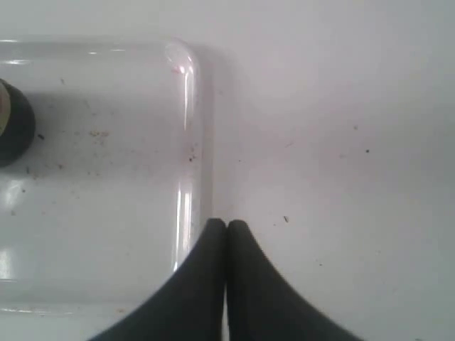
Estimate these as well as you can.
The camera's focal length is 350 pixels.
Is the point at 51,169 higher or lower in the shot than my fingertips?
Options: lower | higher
higher
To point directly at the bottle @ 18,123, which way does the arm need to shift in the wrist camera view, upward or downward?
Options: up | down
up
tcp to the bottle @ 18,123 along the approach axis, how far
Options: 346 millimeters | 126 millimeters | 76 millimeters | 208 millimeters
126 millimeters
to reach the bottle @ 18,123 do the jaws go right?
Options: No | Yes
No
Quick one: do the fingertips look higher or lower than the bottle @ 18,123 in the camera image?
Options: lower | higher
lower
